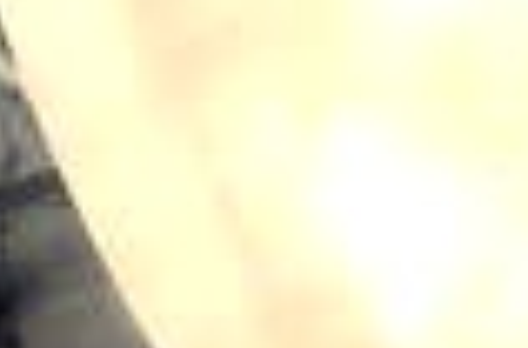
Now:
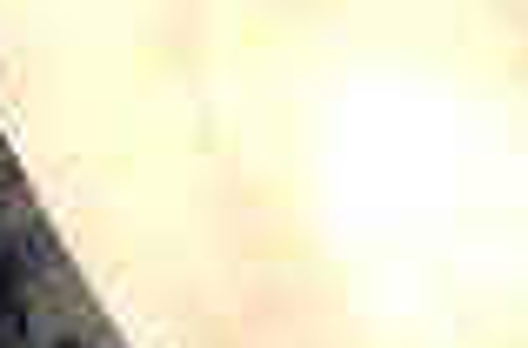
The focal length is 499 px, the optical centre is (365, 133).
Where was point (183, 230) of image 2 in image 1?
[220, 232]
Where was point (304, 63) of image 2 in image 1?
[353, 61]
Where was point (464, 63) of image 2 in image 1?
[508, 60]
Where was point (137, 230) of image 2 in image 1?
[170, 233]
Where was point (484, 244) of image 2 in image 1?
[526, 238]
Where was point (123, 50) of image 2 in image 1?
[170, 49]
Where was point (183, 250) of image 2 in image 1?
[218, 253]
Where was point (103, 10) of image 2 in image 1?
[152, 9]
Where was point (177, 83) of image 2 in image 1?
[224, 81]
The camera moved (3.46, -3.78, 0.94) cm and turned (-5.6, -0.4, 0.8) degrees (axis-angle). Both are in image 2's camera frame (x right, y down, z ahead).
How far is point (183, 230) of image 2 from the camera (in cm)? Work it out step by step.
In image 1: (220, 232)
Lens distortion: too large to triangulate
Depth by eye ≈ 40.0 cm
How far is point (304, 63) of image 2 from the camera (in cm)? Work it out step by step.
In image 1: (353, 61)
Lens distortion: small
With the camera's turn undone = (353, 61) rotated by (5.6, 0.4, -0.8) degrees = (355, 11)
Parallax in y = 11 - 63 = -52 px
Pixels from centre = 11 - 133 = -122 px
Depth = (focal length × move down - pixels from centre × move ahead) / parallax = (499 × (-3.78) - (-122) × 0.94) / (-52) = (-1886.22 - (-114.68)) / (-52) = -1771.54 / (-52) = 34.1 cm
